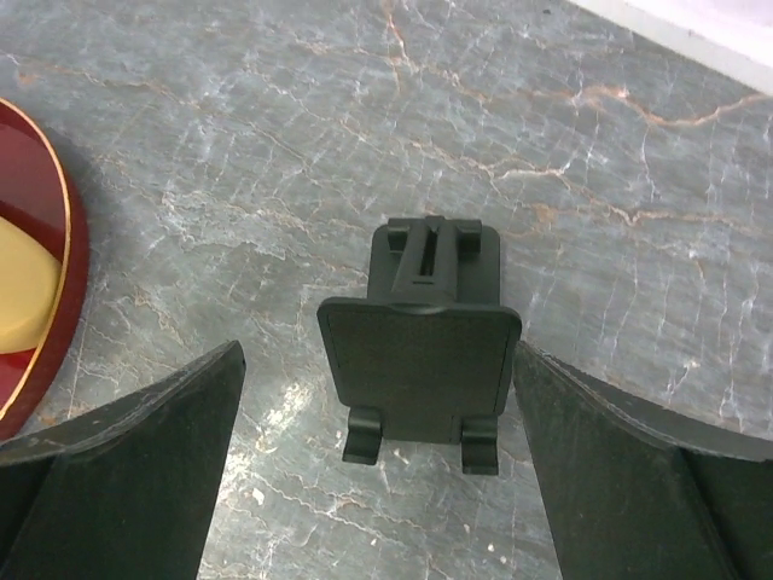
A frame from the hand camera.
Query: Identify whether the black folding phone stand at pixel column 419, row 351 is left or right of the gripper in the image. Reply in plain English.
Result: Relative to the gripper, the black folding phone stand at pixel column 419, row 351 is on the right.
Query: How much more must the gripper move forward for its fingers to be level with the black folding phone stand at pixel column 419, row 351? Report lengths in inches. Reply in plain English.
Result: Ignoring sideways offset, the black folding phone stand at pixel column 419, row 351 is ahead of the fingertips along the gripper's pointing direction by 0.5 inches.
